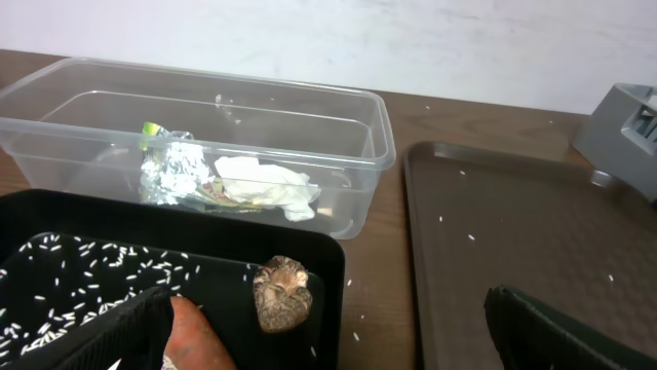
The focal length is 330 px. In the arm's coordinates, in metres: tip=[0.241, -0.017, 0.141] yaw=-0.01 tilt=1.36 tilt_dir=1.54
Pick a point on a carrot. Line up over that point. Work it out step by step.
Carrot: pixel (196, 333)
Going straight down, the gripper lands: below the picture
Offset right in the picture ≈ -0.066 m
Offset up in the picture ≈ 0.049 m
Picture right, in the arm's axes = (cos(yaw), sin(yaw)) = (cos(-0.01), sin(-0.01)) = (1.000, -0.010)
Picture up, in the arm's axes = (-sin(yaw), cos(yaw)) = (0.010, 1.000)
Move = offset right × picture right + offset up × picture up = -0.066 × (1.000, -0.010) + 0.049 × (0.010, 1.000) = (-0.066, 0.050) m
Target = tip + move = (0.241, -0.017) + (-0.066, 0.050) = (0.175, 0.033) m
Length of the move = √((-0.066)² + 0.050²) = 0.083 m
Already lined up (within 0.02 m)? 0.083 ≥ 0.02, so no
